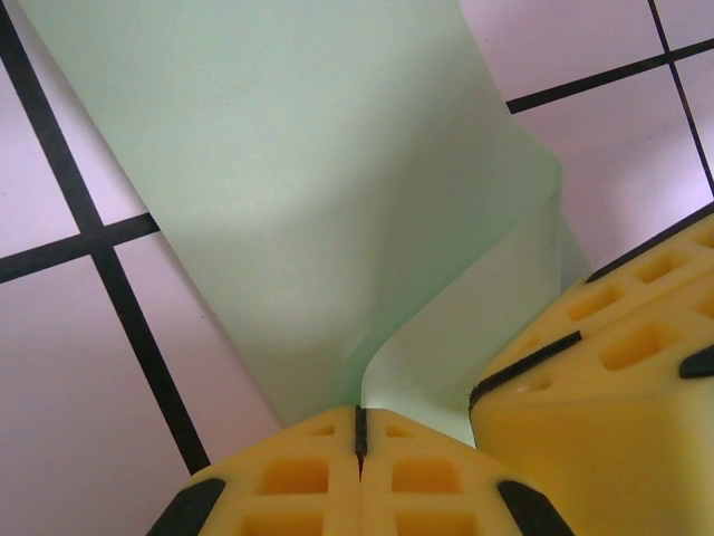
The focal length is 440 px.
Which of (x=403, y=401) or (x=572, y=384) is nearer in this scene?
(x=572, y=384)

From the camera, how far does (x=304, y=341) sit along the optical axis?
3.70 inches

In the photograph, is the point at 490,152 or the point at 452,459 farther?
the point at 490,152

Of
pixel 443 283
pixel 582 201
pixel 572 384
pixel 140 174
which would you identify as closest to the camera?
pixel 572 384

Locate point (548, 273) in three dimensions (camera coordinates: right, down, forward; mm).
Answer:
(55, 1, 125)

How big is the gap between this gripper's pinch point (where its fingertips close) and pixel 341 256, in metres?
0.038

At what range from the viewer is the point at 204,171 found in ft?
0.291

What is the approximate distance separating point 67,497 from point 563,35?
0.175 m

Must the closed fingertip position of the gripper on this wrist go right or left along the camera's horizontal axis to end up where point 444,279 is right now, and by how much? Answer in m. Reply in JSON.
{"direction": "right", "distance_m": 0.021}

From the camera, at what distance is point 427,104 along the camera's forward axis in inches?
4.48

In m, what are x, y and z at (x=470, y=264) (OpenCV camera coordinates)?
(0.030, -0.002, 0.113)

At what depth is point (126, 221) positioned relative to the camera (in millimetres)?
82

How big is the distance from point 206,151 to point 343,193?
0.100ft

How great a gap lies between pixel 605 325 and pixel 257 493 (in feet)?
0.197

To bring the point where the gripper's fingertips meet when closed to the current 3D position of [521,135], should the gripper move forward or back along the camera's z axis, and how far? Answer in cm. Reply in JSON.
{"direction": "forward", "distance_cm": 3.3}

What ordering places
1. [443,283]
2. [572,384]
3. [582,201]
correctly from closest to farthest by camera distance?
1. [572,384]
2. [443,283]
3. [582,201]

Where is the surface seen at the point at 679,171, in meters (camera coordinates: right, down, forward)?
(0.119, -0.036, 0.159)

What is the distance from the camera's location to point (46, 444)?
0.073 m

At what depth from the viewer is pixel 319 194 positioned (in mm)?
99

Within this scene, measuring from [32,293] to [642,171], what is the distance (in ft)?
0.575

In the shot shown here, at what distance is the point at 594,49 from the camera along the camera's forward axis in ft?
0.477

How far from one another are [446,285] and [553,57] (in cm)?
8.5

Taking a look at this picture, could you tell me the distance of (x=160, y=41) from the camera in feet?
0.286

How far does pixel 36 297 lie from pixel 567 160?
0.457 feet

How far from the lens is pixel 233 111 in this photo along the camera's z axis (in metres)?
0.092

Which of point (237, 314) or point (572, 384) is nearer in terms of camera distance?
point (572, 384)

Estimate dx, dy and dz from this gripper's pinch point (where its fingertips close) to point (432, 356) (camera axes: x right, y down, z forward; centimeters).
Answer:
(1.7, -1.4, 1.0)
